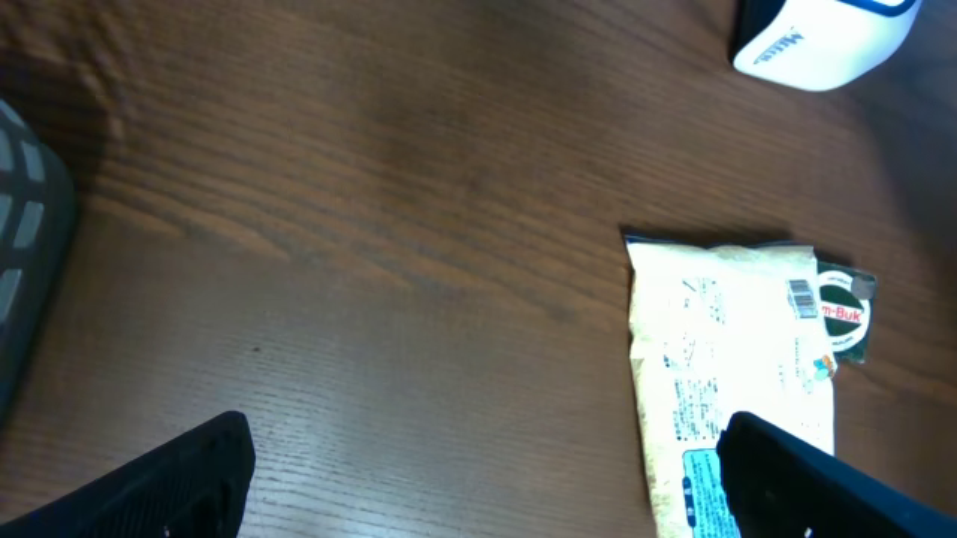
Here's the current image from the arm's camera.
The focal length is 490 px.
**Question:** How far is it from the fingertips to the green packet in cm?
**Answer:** That's about 34.5 cm.

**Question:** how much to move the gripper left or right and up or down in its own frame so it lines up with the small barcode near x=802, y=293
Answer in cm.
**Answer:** It's 19.8 cm to the right and 7.2 cm down.

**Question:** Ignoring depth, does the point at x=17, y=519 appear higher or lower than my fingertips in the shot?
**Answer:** In the shot, the point at x=17, y=519 appears lower than the fingertips.

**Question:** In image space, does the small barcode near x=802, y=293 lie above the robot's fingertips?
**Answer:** Yes.

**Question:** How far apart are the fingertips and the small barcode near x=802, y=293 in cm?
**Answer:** Around 28.4 cm, I'd say.

